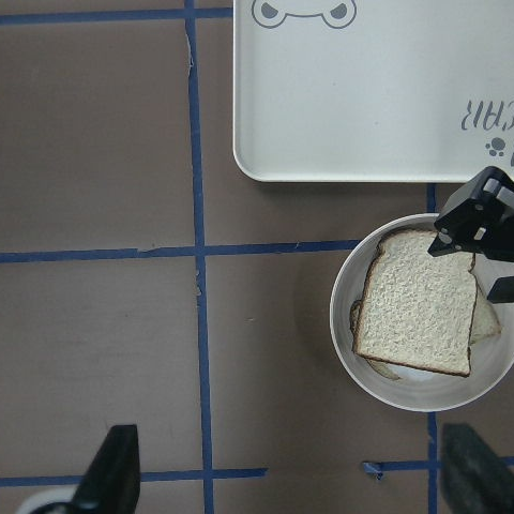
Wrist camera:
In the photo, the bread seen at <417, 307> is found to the right of the gripper.
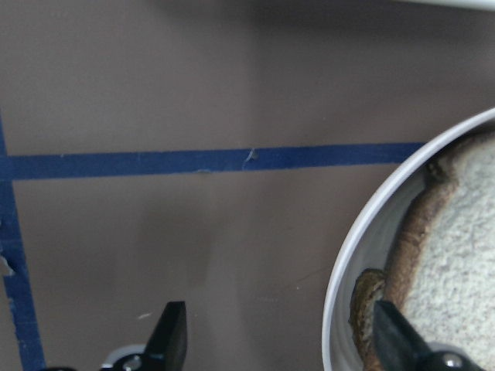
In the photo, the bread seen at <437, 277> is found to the right of the gripper.
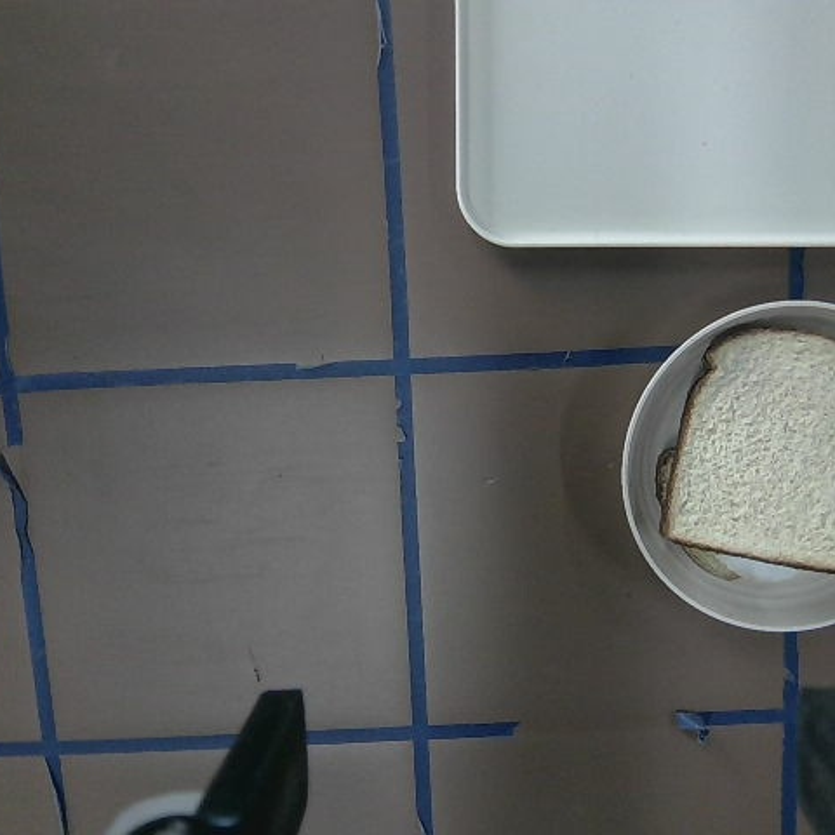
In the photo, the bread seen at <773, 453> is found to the right of the gripper.
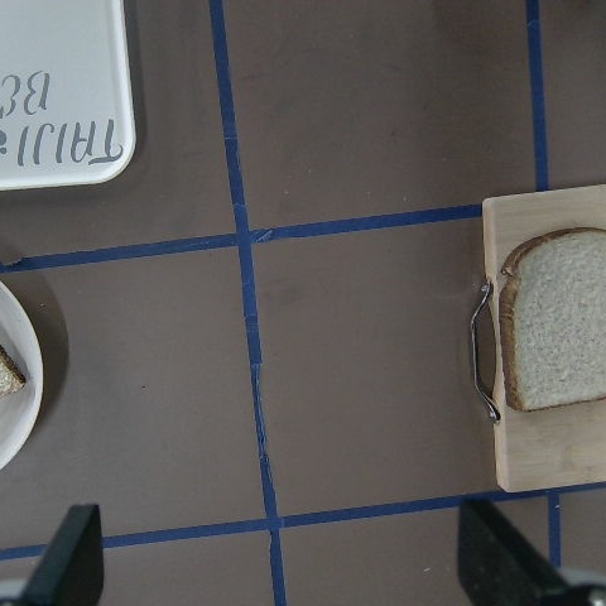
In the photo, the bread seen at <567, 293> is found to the right of the gripper.
